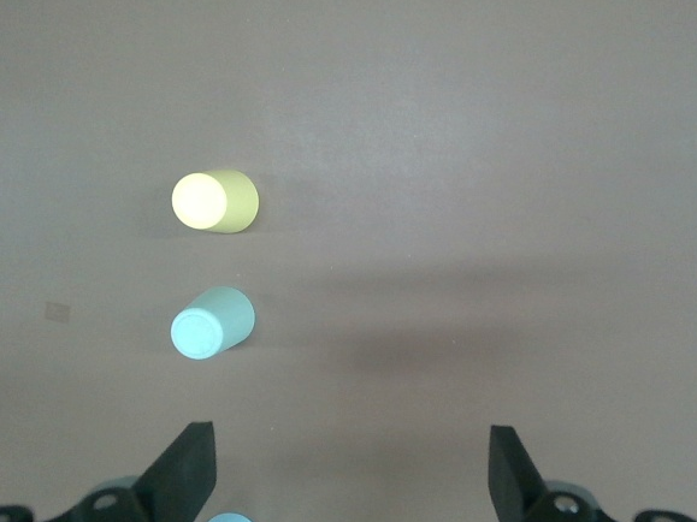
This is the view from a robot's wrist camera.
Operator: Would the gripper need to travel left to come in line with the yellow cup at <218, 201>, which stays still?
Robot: Yes
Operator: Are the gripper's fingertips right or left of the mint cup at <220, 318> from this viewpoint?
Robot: Right
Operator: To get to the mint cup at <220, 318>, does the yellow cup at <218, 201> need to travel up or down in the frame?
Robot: Down
